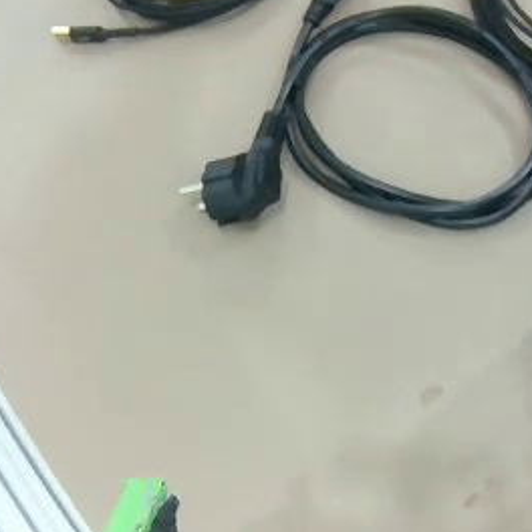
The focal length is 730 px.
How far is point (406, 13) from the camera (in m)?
0.42
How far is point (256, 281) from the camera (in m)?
0.40
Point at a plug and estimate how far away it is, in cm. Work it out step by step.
Position in the image: (236, 188)
Edge pixels: (208, 212), (280, 149)
Size in pixels = √((280 − 208)² + (212 − 149)²) = 96 px
Actual size ≈ 5.2 cm
Distance from the camera = focal length × actual size / size in pixels = 730 × 5.2 / 96 = 39.5 cm
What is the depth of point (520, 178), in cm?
39.4
